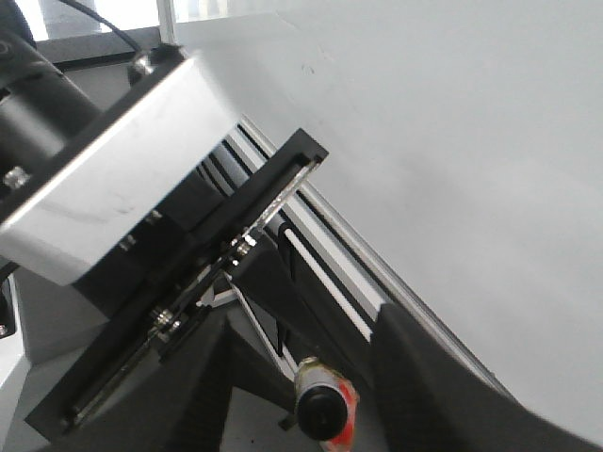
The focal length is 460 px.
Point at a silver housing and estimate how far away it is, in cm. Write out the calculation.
Location: (123, 188)
Edge pixels: (23, 265), (219, 89)
Apparent size = √((219 - 23)² + (265 - 89)²) = 263 px
Real size ≈ 6.5 cm
Depth = focal length · real size / apparent size = 460 · 6.5 / 263 = 11.4 cm
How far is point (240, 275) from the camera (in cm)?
18.9
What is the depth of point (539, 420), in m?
0.07
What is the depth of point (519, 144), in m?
0.26
